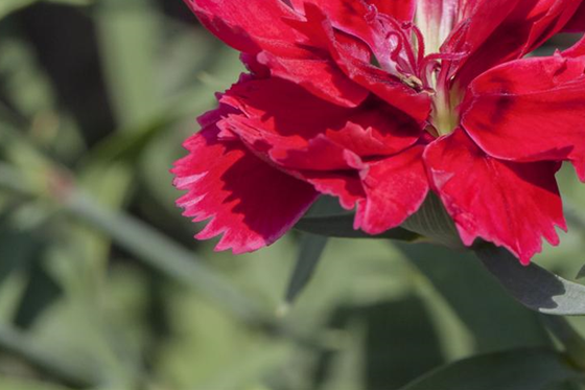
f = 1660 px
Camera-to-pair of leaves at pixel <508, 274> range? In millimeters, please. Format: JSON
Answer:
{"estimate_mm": 145}
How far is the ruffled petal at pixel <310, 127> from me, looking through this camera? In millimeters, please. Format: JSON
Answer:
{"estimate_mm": 142}
